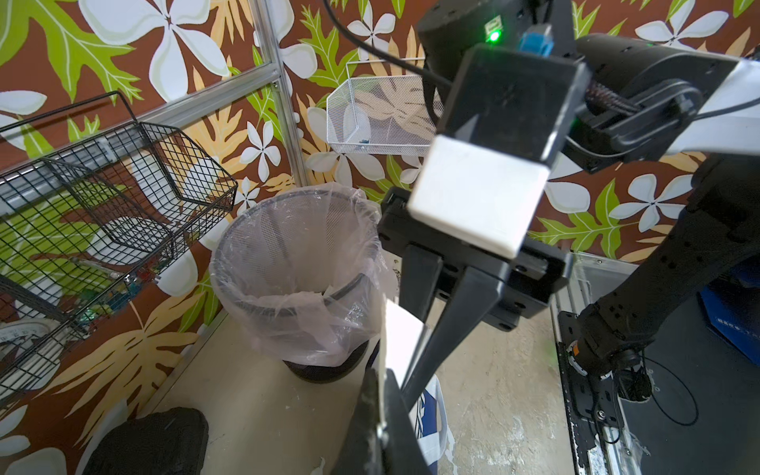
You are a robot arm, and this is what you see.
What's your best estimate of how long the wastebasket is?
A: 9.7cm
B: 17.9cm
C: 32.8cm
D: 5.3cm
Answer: C
